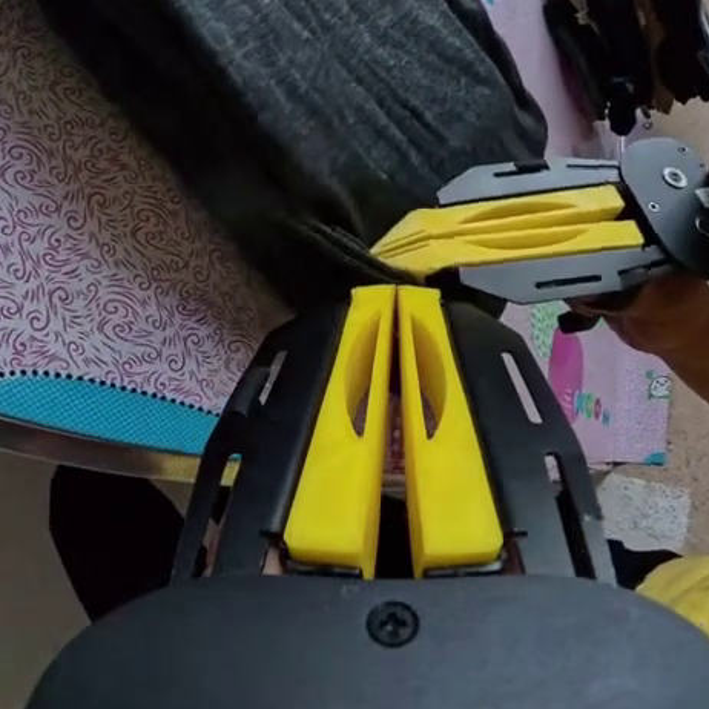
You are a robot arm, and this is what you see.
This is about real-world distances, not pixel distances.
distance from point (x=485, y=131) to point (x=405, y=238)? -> About 0.149m.
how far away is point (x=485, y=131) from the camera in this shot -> About 0.247m.
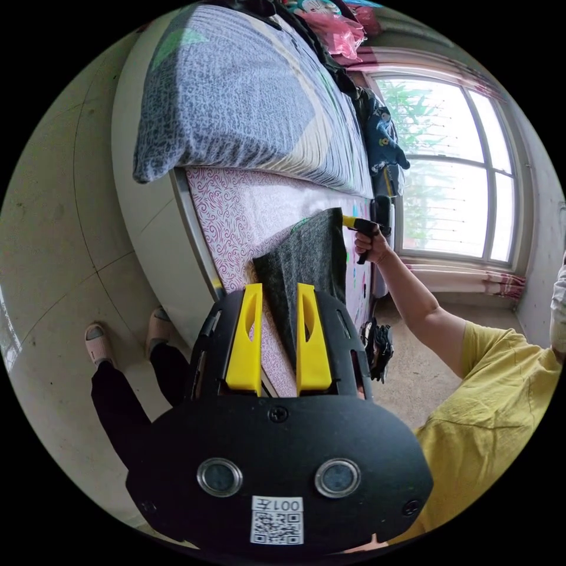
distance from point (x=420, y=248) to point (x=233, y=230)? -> About 2.594m.
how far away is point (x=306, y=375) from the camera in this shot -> About 0.066m.
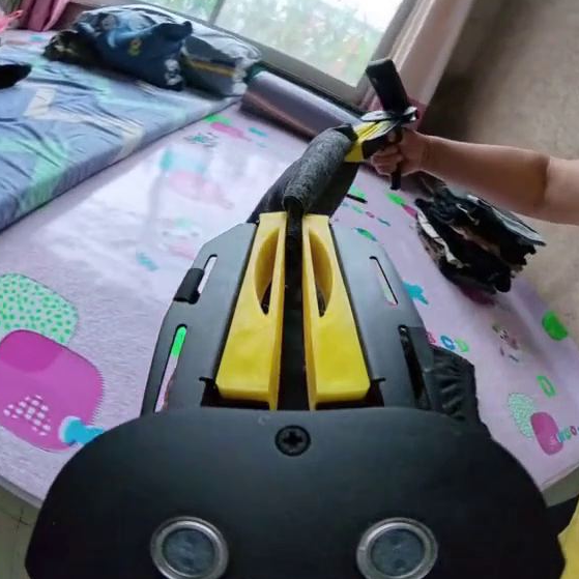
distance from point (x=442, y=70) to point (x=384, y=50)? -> About 0.517m.
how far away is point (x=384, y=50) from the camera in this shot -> About 1.543m.
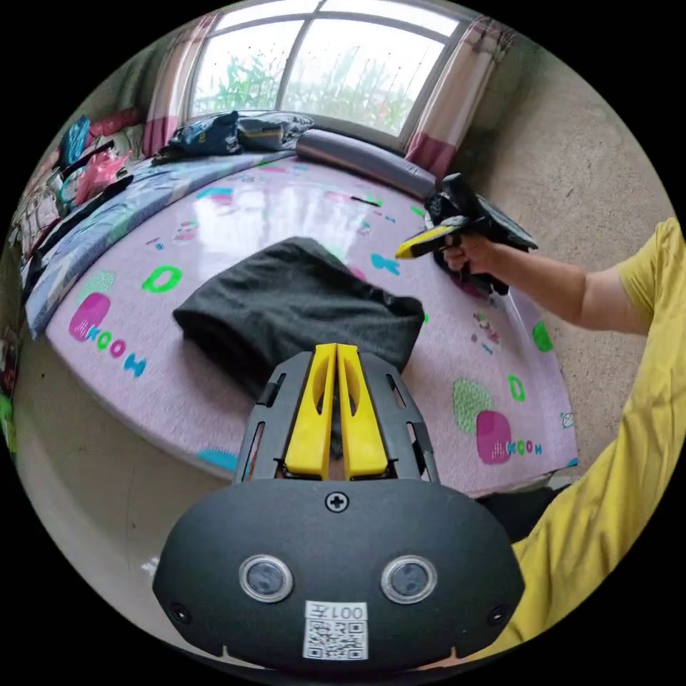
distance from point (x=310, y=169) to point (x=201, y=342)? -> About 1.212m.
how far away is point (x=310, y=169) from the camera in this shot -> About 0.884m.
